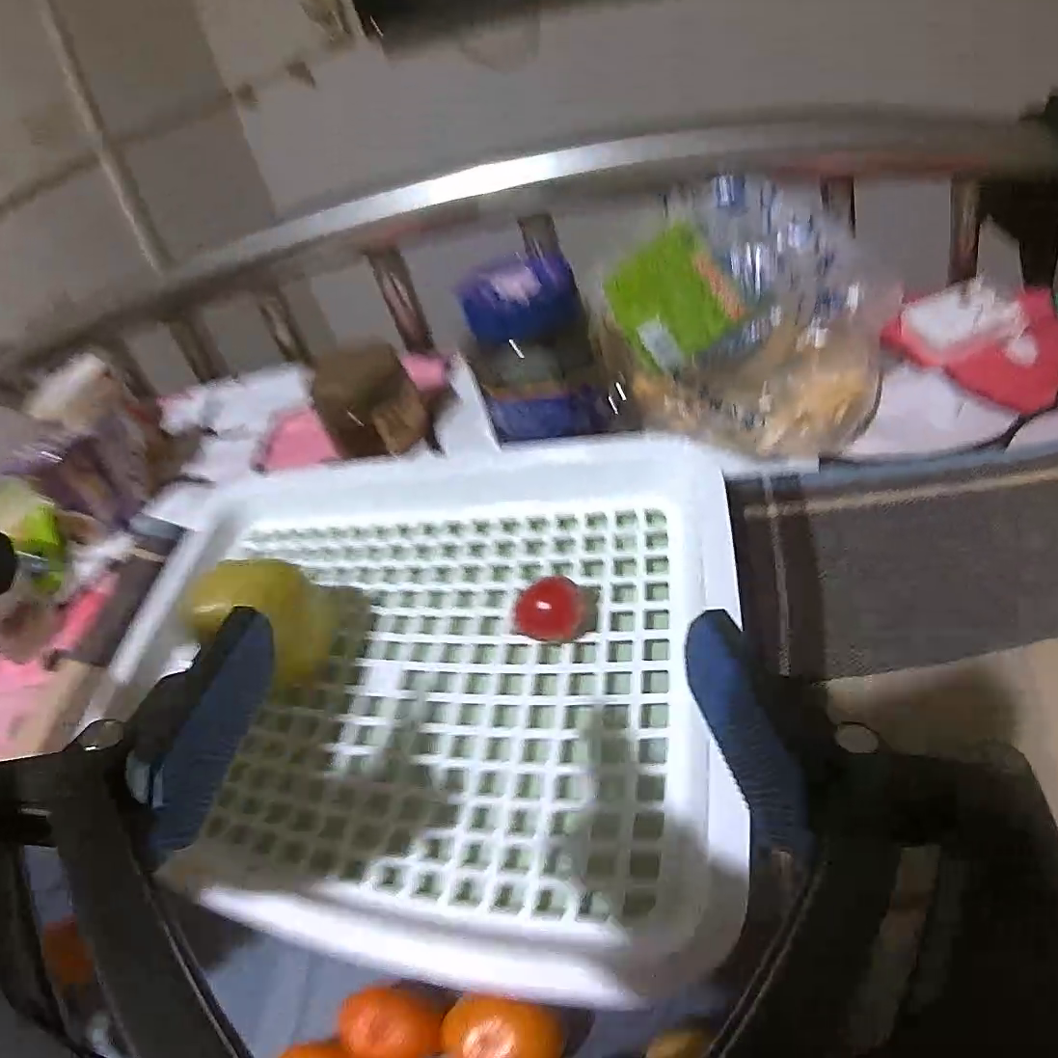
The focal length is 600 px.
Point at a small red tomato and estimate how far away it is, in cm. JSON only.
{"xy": [547, 609], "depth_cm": 24.2}
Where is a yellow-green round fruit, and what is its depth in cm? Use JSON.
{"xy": [304, 619], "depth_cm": 25.6}
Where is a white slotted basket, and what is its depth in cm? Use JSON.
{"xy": [711, 505], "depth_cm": 25.6}
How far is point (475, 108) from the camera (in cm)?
132.0
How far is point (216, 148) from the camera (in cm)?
135.8
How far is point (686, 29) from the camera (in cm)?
105.6
